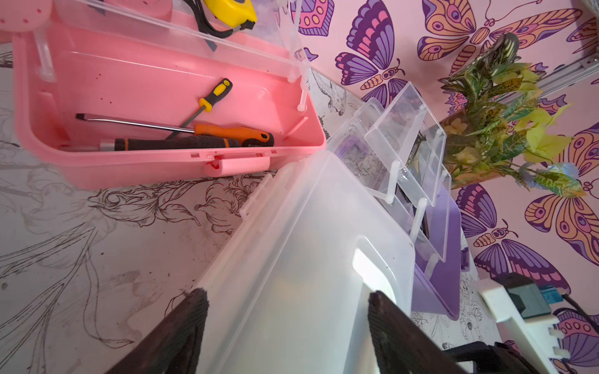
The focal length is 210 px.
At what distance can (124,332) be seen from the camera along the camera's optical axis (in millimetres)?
164

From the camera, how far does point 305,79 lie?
28.8cm

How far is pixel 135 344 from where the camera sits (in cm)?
16.6

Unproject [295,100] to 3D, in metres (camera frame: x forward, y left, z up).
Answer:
(0.297, -0.008, 0.110)

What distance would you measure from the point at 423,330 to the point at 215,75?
526 mm

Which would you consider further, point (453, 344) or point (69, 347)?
point (453, 344)

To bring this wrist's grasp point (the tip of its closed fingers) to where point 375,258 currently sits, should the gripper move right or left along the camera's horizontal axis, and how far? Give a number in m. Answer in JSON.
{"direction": "right", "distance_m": 0.068}

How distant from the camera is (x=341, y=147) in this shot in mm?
421

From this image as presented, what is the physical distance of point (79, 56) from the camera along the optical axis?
0.693ft

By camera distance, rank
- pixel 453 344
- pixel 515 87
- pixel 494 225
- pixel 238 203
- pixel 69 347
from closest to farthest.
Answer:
pixel 69 347
pixel 238 203
pixel 515 87
pixel 453 344
pixel 494 225

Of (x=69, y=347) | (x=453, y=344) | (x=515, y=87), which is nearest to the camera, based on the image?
(x=69, y=347)

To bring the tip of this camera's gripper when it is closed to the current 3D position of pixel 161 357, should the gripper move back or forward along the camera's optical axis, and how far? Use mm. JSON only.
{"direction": "back", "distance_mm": 32}

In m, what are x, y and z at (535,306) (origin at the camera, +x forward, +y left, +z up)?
(0.196, -0.230, -0.108)

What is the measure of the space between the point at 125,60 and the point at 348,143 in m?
0.374

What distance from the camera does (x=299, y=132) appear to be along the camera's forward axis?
29.3 centimetres

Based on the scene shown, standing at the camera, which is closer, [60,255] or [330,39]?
[60,255]

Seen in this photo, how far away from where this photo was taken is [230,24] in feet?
0.732

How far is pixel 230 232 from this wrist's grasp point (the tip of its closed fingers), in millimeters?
159

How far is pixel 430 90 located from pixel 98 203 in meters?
0.736

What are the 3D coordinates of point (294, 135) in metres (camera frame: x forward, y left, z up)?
(0.300, -0.006, 0.064)

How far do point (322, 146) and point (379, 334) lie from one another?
0.681 feet

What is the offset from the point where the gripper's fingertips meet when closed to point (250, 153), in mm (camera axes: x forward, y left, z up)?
(108, 39, 77)

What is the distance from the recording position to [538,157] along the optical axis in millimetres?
387

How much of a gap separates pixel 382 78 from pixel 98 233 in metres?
0.616

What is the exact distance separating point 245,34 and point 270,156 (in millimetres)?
141

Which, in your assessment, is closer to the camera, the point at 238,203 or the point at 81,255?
the point at 81,255

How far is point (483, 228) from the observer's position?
25.21 inches
